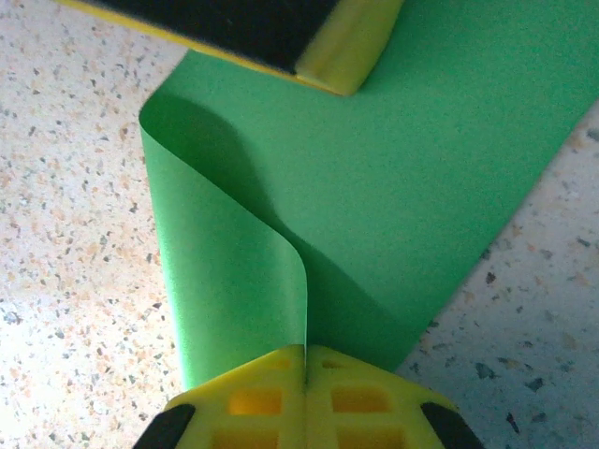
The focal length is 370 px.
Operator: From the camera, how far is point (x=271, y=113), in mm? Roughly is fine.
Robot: 96 millimeters.
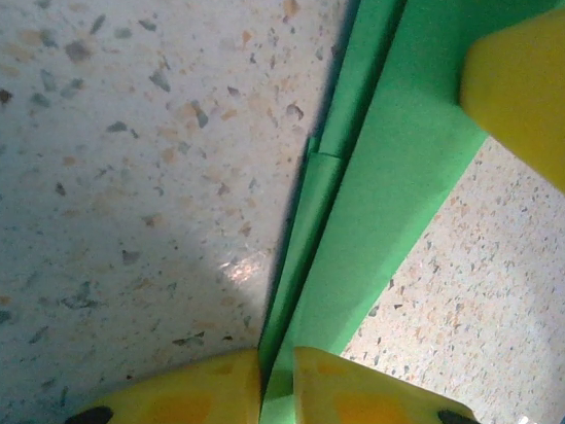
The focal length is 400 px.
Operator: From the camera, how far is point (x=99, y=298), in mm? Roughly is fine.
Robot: 66 millimeters.
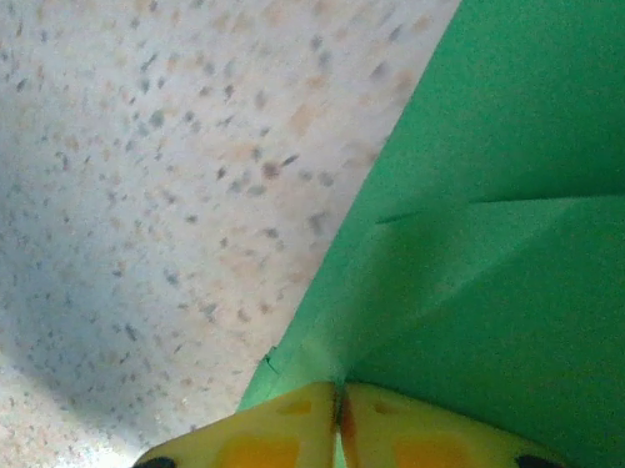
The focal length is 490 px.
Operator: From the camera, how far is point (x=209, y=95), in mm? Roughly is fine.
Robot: 89 millimeters.
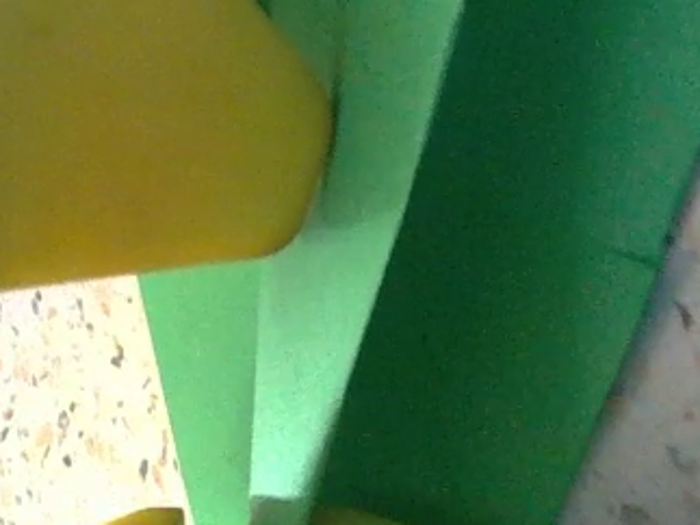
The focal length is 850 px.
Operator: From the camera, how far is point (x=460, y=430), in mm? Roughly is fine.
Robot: 92 millimeters.
